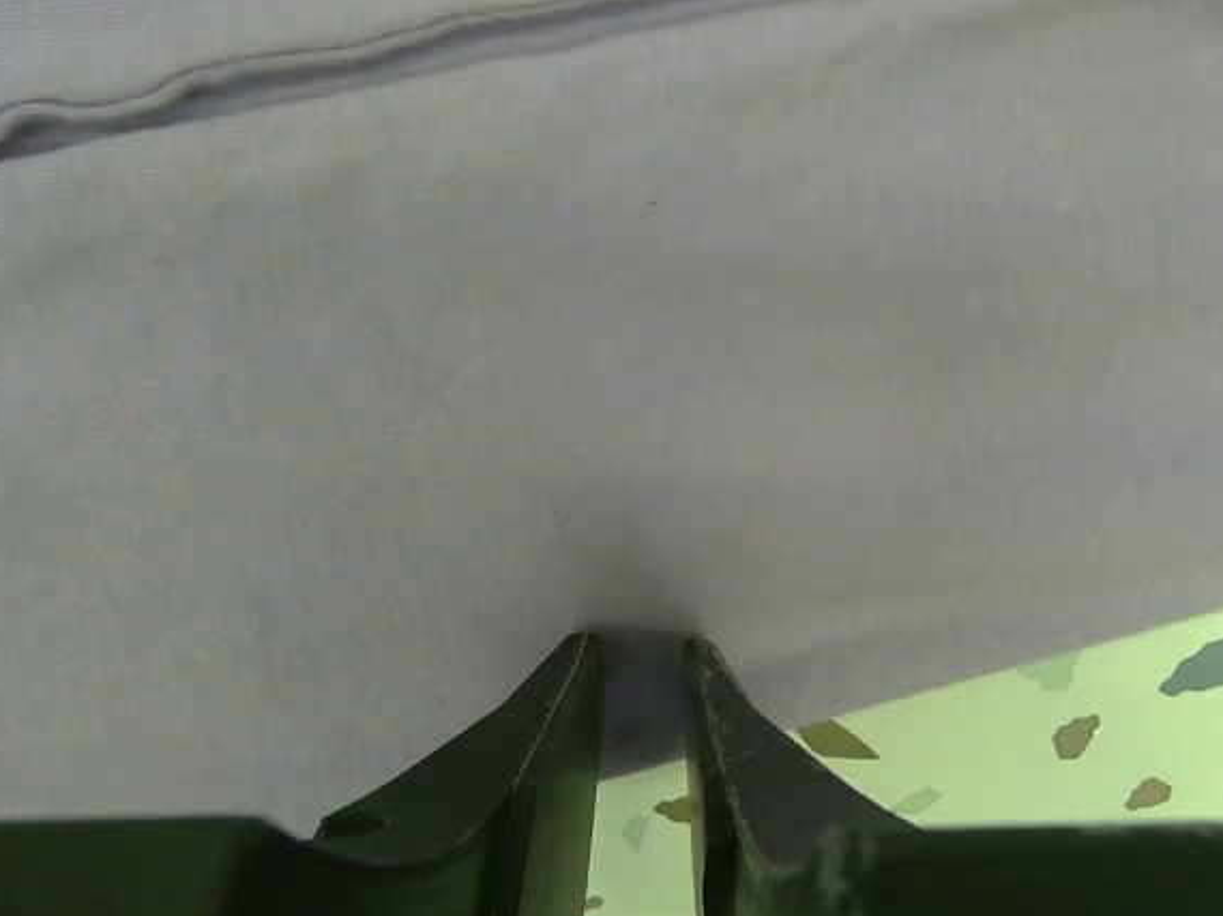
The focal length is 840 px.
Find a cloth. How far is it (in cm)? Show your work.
Location: (891, 344)
Opposite edges: (592, 40), (720, 645)
Apparent size = sqrt((720 - 592)^2 + (645 - 40)^2) = 618 px
Actual size ≈ 10.1 cm
Depth = focal length * actual size / apparent size = 840 * 10.1 / 618 = 13.7 cm
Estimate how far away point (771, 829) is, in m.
0.070
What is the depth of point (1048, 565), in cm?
15.5
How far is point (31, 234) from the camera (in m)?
0.127
